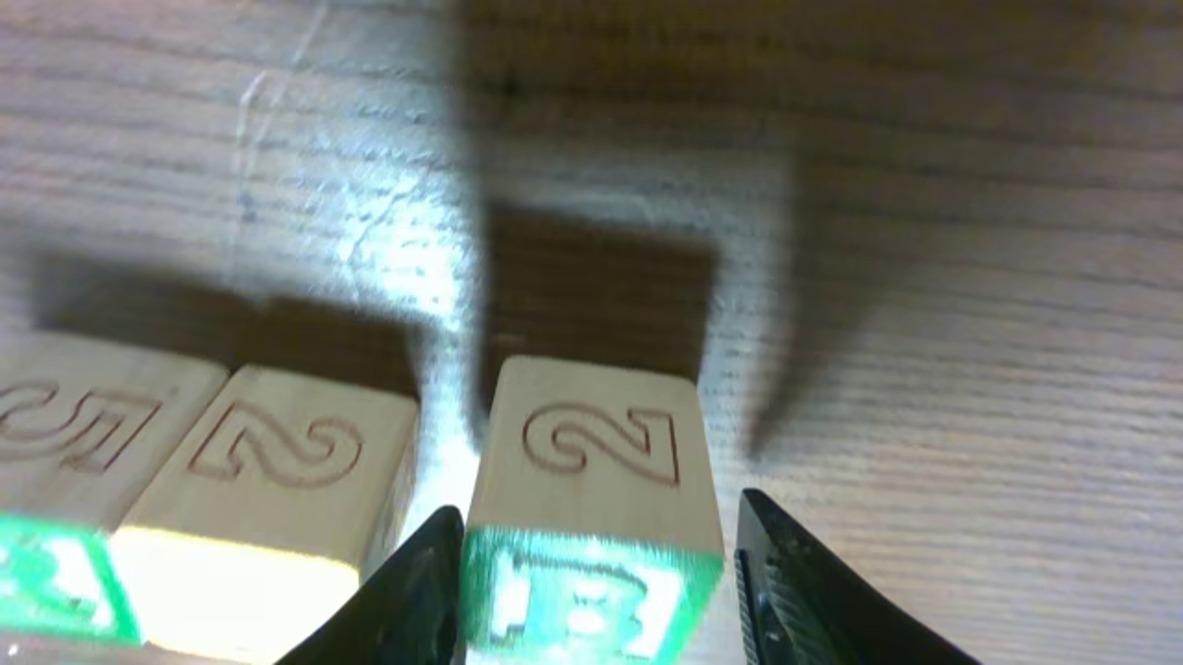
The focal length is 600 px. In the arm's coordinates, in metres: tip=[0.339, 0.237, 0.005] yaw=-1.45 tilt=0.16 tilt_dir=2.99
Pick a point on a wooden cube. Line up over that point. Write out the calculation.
Wooden cube: pixel (104, 399)
Where the gripper would land: (584, 549)
Offset right in the image: about -0.070 m
Offset up in the image: about 0.025 m
Image right, in the arm's axes = (cos(yaw), sin(yaw)) = (cos(-1.45), sin(-1.45)) = (0.121, -0.993)
Image up, in the arm's axes = (-sin(yaw), cos(yaw)) = (0.993, 0.121)
Move = offset right * image right + offset up * image up = -0.070 * (0.121, -0.993) + 0.025 * (0.993, 0.121) = (0.016, 0.073) m
Goal = tip + move = (0.339, 0.237) + (0.016, 0.073) = (0.355, 0.310) m
Length of the move = sqrt(0.016^2 + 0.073^2) = 0.075 m
Lined up before the move (within 0.02 m)? 0.075 >= 0.02, so no
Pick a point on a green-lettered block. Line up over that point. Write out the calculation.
Green-lettered block: pixel (63, 599)
Where the gripper would land: (584, 549)
Offset right in the image: about -0.069 m
Offset up in the image: about 0.007 m (measured parallel to the ground, though from here the point appears below the landing spot)
Image right, in the arm's axes = (cos(yaw), sin(yaw)) = (cos(-1.45), sin(-1.45)) = (0.121, -0.993)
Image up, in the arm's axes = (-sin(yaw), cos(yaw)) = (0.993, 0.121)
Move = offset right * image right + offset up * image up = -0.069 * (0.121, -0.993) + 0.007 * (0.993, 0.121) = (-0.001, 0.069) m
Goal = tip + move = (0.339, 0.237) + (-0.001, 0.069) = (0.338, 0.306) m
Length of the move = sqrt((-0.001)^2 + 0.069^2) = 0.069 m
Lined up before the move (within 0.02 m)? 0.069 >= 0.02, so no
